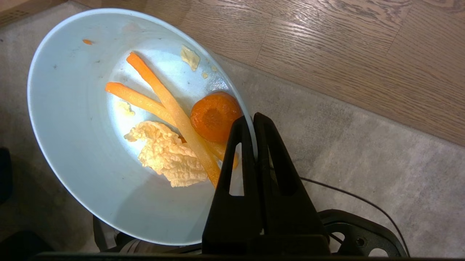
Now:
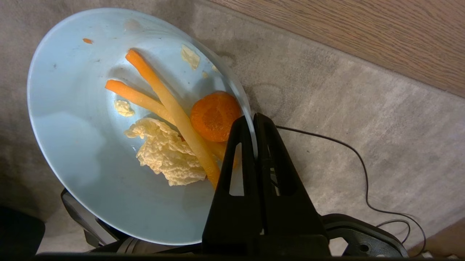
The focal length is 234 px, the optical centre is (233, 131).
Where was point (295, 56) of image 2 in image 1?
[312, 108]
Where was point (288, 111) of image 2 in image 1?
[309, 161]
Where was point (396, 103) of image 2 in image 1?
[423, 161]
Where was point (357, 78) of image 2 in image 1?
[374, 131]
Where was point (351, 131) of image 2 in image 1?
[378, 189]
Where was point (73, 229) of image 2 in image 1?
out of view
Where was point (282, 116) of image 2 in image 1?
[303, 166]
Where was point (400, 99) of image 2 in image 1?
[426, 157]
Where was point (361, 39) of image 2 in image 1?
[372, 96]
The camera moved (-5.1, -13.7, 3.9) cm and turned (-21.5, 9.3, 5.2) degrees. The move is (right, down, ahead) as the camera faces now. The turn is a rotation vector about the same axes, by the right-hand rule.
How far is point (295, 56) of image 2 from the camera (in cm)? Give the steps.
Match in image 1: (312, 108)
Lens distortion: small
Without the rotation = (312, 108) rotated by (21.5, -9.3, -5.2) degrees = (271, 8)
Disparity in y = 8 − 56 = -48 px
Pixels from centre = 8 − 131 = -123 px
Depth = (focal length × move down − pixels from centre × move ahead) ÷ disparity = (234 × (-13.7) − (-123) × 3.9) ÷ (-48) = (-3205.8 − (-479.7)) ÷ (-48) = -2726.1 ÷ (-48) = 56.8 cm
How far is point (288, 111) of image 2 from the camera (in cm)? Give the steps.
Match in image 1: (309, 161)
Lens distortion: small
Without the rotation = (309, 161) rotated by (21.5, -9.3, -5.2) degrees = (268, 67)
Disparity in y = 67 − 111 = -44 px
Pixels from centre = 67 − 131 = -64 px
Depth = (focal length × move down − pixels from centre × move ahead) ÷ disparity = (234 × (-13.7) − (-64) × 3.9) ÷ (-44) = (-3205.8 − (-249.6)) ÷ (-44) = -2956.2 ÷ (-44) = 67.2 cm
